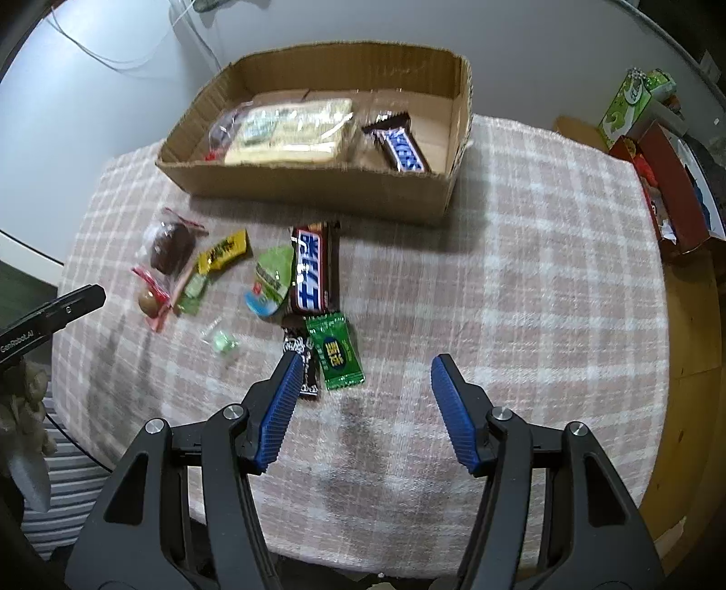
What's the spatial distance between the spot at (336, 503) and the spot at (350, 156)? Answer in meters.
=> About 0.263 meters apart.
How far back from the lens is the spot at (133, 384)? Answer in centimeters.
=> Roughly 18.9 centimeters from the viewpoint.
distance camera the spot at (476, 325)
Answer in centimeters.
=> Its depth is about 17.5 centimeters.
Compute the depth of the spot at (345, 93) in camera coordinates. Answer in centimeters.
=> Roughly 24.9 centimeters.
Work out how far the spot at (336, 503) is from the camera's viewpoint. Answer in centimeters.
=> Around 14.8 centimeters.
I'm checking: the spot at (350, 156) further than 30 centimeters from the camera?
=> no
